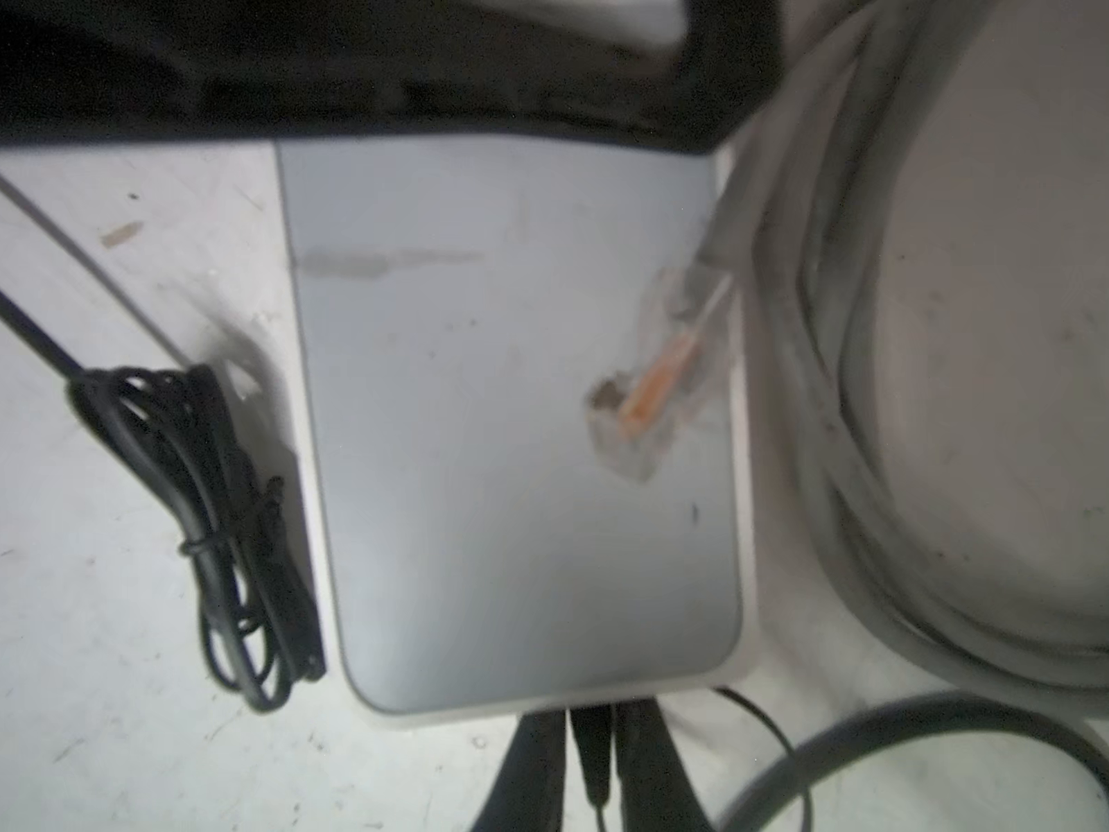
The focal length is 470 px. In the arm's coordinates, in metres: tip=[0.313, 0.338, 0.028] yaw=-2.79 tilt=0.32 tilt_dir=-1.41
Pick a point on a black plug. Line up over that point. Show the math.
Black plug: pixel (592, 749)
Going straight down, the gripper lands at: (588, 675)
Offset right in the picture: about 0.000 m
Offset up in the picture: about -0.003 m
Picture right, in the arm's axes = (cos(yaw), sin(yaw)) = (cos(-2.79), sin(-2.79)) = (-0.939, -0.344)
Picture up, in the arm's axes = (-sin(yaw), cos(yaw)) = (0.344, -0.939)
Move = offset right * picture right + offset up * picture up = 0.000 * (-0.939, -0.344) + (-0.003) * (0.344, -0.939) = (-0.001, 0.003) m
New position = tip + move = (0.313, 0.338) + (-0.001, 0.003) = (0.312, 0.341) m
Distance to move = sqrt((-0.001)^2 + 0.003^2) = 0.003 m
Lined up to begin with (within 0.02 m)? 0.003 < 0.02, so yes
